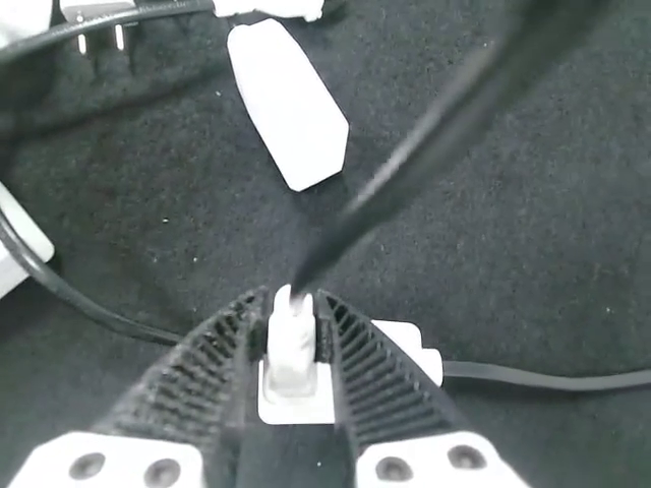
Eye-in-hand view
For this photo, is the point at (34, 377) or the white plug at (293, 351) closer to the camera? white plug at (293, 351)
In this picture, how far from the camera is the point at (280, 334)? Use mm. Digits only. 116
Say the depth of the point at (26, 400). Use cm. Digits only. 14.1
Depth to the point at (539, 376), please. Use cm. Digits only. 15.3
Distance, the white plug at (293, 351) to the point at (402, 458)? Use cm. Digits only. 4.6
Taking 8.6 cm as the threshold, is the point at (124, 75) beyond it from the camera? Yes
